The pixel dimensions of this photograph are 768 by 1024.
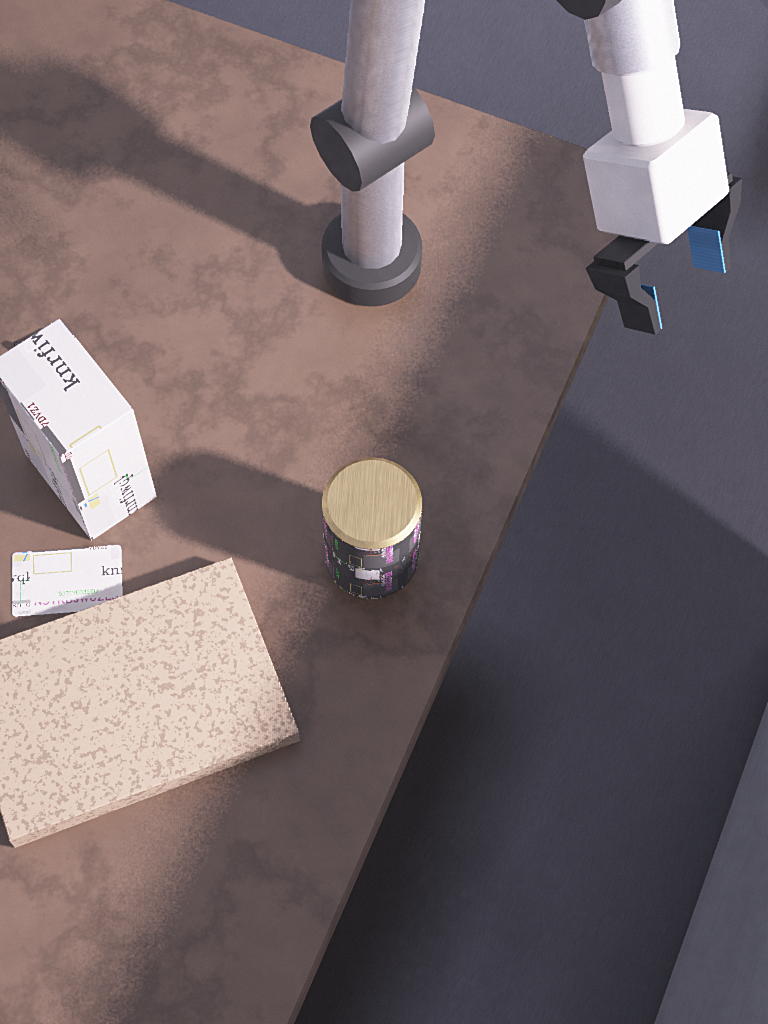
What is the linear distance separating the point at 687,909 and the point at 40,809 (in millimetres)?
964

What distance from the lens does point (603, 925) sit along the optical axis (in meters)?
1.992

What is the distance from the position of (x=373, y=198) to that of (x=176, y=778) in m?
0.469

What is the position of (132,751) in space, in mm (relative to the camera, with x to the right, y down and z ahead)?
(-187, 178, 1300)

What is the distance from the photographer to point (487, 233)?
1514 millimetres

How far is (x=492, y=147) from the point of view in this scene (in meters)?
1.550

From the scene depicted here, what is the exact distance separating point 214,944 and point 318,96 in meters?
0.751

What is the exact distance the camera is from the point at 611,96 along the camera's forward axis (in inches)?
38.94

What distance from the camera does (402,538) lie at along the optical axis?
1282mm

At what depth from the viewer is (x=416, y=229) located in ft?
4.844

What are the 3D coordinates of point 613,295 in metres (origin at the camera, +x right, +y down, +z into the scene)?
(0.136, -0.128, 1.035)

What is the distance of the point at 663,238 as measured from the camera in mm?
1009

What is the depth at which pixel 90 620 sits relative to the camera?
134.2 centimetres

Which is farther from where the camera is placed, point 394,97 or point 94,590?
point 94,590

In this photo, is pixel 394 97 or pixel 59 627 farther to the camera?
pixel 59 627

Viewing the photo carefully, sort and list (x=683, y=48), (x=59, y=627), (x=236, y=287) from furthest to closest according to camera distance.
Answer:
(x=683, y=48) → (x=236, y=287) → (x=59, y=627)

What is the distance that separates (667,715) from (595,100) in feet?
2.938
